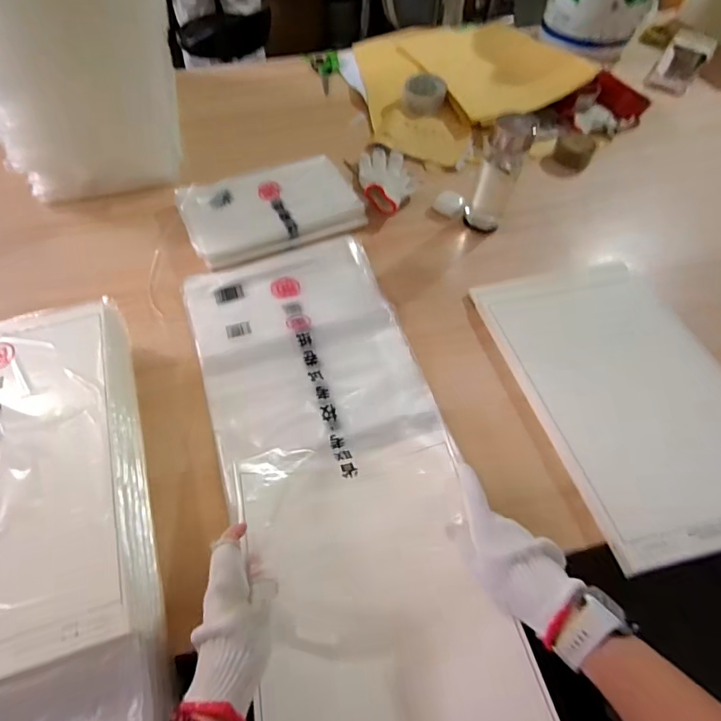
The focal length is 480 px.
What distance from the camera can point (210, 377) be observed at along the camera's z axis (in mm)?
631

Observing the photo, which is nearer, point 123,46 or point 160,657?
point 160,657

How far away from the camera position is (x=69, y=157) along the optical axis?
2.506 ft

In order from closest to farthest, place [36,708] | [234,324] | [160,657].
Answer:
[36,708] < [160,657] < [234,324]

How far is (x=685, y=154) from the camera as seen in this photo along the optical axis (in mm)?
905

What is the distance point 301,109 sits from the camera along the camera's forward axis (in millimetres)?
1092

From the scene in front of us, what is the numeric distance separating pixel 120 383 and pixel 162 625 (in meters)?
0.265

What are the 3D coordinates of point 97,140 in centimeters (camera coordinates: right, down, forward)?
(-46.1, -38.4, 75.5)

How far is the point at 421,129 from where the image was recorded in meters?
0.991

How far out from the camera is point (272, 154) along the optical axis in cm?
113.3

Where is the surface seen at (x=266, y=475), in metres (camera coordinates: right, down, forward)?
(-0.109, 0.126, 0.534)

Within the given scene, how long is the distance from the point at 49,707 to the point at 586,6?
1493 millimetres

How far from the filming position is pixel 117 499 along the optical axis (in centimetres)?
45.9

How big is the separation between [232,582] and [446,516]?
0.236 m

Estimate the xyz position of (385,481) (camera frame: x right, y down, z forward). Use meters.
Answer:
(0.024, 0.137, 0.571)

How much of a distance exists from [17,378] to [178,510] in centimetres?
24.6

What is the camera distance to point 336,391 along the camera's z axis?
656 mm

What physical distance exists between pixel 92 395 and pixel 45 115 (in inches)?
20.58

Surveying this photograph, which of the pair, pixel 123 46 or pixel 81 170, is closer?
pixel 123 46

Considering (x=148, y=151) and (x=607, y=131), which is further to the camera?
(x=607, y=131)

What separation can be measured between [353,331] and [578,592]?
39.8cm

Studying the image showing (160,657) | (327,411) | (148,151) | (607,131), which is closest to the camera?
(160,657)

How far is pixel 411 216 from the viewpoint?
2.884 ft
